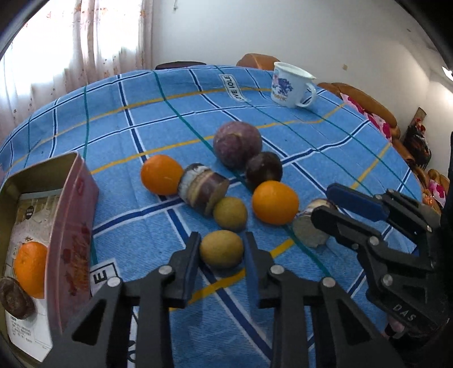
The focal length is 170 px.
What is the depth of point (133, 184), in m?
0.15
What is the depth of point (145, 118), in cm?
24.0
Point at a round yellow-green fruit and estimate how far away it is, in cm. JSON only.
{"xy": [222, 247], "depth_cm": 10.3}
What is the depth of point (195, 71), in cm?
30.4
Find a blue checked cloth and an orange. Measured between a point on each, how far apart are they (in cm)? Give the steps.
Blue checked cloth: at (142, 114), depth: about 24.7 cm
Orange: at (274, 201), depth: about 12.6 cm
Difference across the image: about 22.2 cm
Depth difference = 24.7 - 12.6 = 12.1 cm
Total distance = sqrt(difference across the image^2 + depth difference^2) = sqrt(22.2^2 + 12.1^2) = 25.3 cm
